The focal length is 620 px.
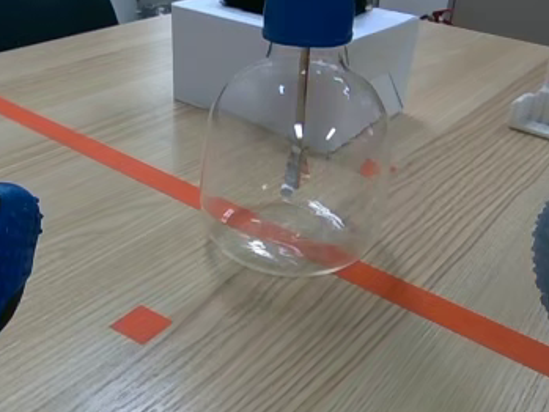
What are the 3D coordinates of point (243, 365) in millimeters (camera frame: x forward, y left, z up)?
(255, 13, -66)

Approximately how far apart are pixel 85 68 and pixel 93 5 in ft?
0.59

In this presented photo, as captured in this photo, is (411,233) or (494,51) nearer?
(411,233)

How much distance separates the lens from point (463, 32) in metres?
0.80

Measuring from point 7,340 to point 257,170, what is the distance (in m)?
0.13

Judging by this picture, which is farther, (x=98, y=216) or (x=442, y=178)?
(x=442, y=178)

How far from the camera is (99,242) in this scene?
32.2 centimetres

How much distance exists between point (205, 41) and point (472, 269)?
0.860 ft

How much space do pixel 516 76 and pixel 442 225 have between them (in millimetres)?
340

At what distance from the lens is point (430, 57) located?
0.68m

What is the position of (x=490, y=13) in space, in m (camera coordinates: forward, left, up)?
(2.644, -0.888, 0.798)

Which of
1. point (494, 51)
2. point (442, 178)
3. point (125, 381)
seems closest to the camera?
point (125, 381)

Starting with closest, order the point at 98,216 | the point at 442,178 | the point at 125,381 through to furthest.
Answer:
the point at 125,381 < the point at 98,216 < the point at 442,178

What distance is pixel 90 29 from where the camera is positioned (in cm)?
70.4

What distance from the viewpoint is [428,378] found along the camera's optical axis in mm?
259

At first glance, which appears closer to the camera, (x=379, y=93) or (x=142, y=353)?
(x=142, y=353)

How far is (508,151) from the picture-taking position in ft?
1.55

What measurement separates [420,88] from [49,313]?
1.376 feet

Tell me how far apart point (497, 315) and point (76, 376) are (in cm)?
19.4

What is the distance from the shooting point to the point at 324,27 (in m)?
0.27

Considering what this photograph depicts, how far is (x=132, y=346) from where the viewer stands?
0.848 ft

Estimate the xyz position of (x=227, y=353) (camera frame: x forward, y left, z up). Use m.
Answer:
(0.260, 0.020, -0.062)

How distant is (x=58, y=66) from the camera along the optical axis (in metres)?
0.56
